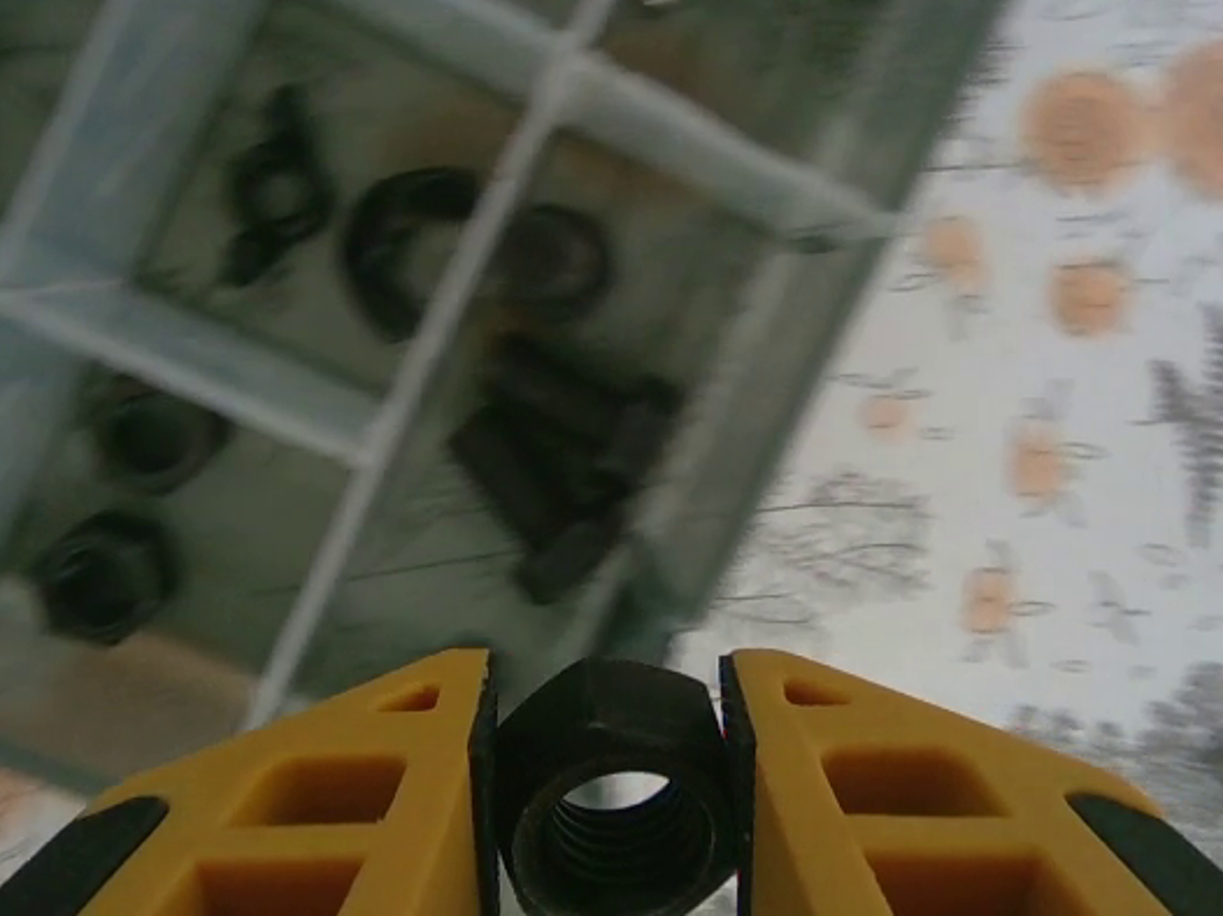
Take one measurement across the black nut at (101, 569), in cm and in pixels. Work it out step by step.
True span ≈ 2.4 cm
Edge pixels: (72, 529), (141, 625)
Span in the image = sqrt((141 - 72)^2 + (625 - 529)^2) = 118 px
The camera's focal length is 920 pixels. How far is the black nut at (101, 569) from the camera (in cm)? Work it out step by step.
Distance = focal length * true span / span in the image = 920 * 2.4 / 118 = 18.7 cm
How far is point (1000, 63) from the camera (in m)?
0.212
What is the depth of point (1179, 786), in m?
0.235
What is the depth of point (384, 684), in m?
0.081
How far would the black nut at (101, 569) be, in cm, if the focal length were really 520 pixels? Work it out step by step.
Distance = focal length * true span / span in the image = 520 * 2.4 / 118 = 10.6 cm
